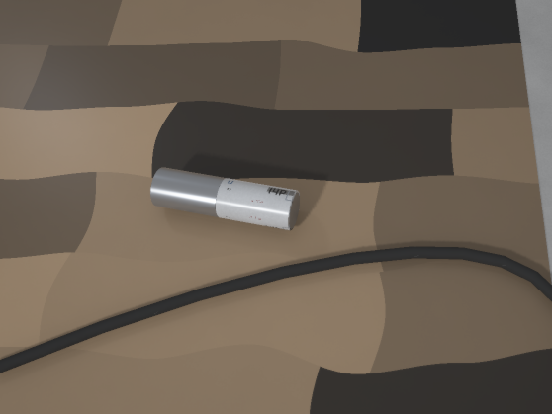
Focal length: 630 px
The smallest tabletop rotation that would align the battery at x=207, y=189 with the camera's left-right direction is 16 degrees.
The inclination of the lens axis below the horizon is 60 degrees.
